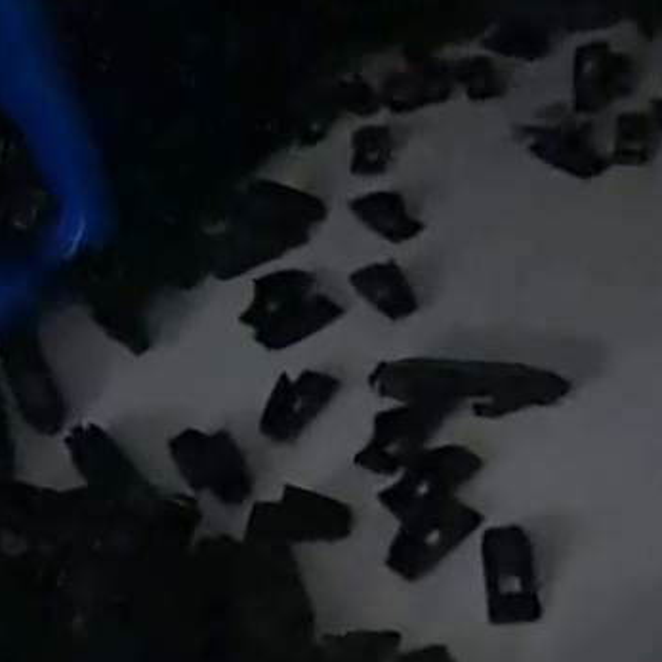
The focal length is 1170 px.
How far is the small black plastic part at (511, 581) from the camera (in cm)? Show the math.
Opposite edges: (505, 525), (516, 624)
Actual size ≈ 3.7 cm
Apparent size = √((516 - 505)² + (624 - 525)²) = 100 px
Depth = focal length · actual size / apparent size = 1170 · 3.7 / 100 = 43.3 cm
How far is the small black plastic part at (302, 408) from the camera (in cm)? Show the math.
Opposite edges: (325, 373), (266, 437)
Actual size ≈ 3.8 cm
Apparent size = √((325 - 266)² + (437 - 373)²) = 87 px
Depth = focal length · actual size / apparent size = 1170 · 3.8 / 87 = 51.1 cm
